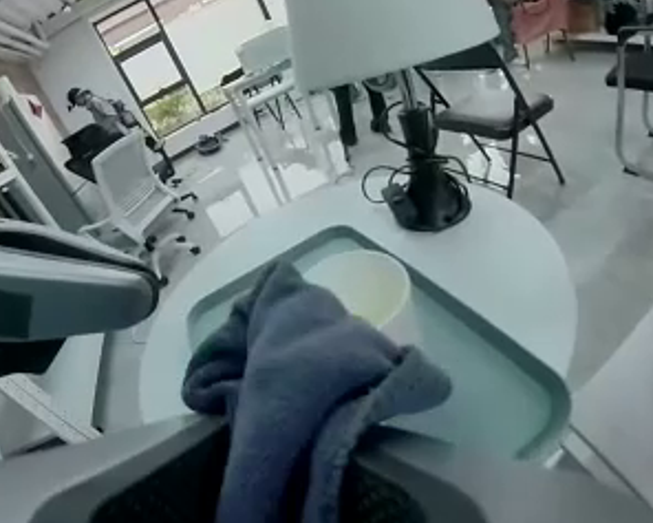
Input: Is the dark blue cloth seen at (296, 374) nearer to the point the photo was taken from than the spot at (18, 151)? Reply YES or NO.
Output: YES.
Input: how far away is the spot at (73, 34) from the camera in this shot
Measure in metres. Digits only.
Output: 3.03
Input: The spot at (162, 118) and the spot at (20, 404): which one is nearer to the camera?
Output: spot at (20, 404)
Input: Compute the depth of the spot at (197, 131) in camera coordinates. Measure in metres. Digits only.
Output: 3.95
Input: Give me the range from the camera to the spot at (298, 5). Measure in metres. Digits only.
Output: 0.26
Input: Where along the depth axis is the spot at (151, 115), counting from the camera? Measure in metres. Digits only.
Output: 3.86
